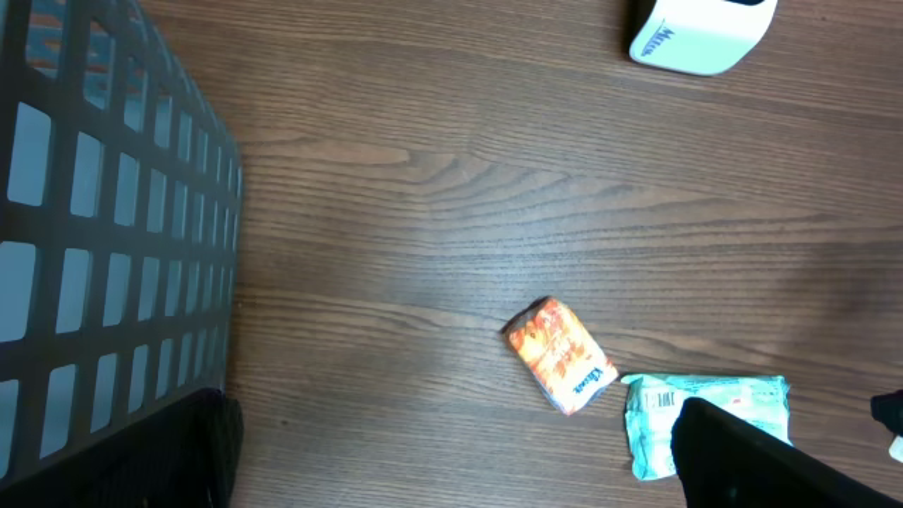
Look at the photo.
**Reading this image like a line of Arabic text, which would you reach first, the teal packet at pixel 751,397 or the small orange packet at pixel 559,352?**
the teal packet

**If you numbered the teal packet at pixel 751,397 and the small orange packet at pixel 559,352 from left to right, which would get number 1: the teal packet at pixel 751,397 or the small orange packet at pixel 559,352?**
the small orange packet

